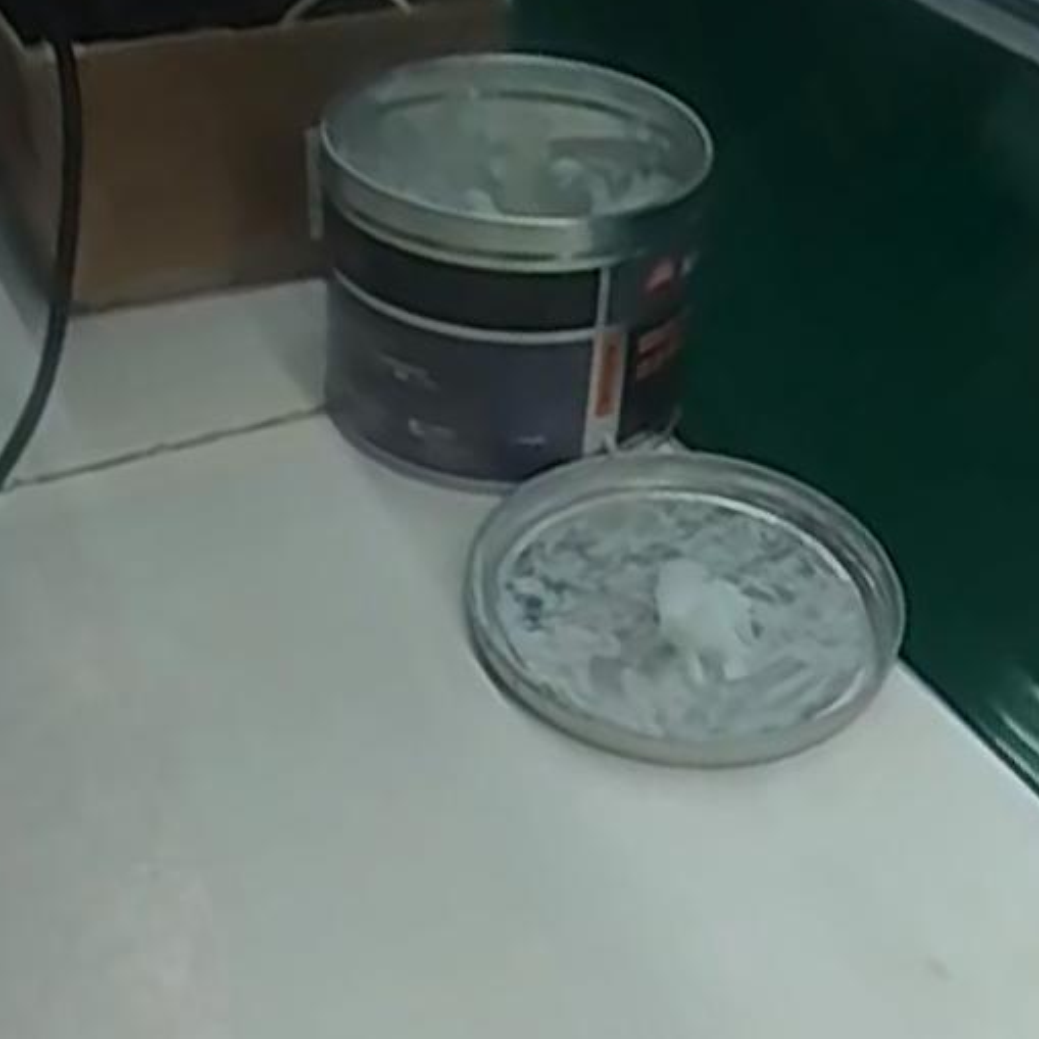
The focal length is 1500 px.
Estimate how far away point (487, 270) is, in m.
0.484
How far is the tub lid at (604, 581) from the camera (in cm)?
47.2
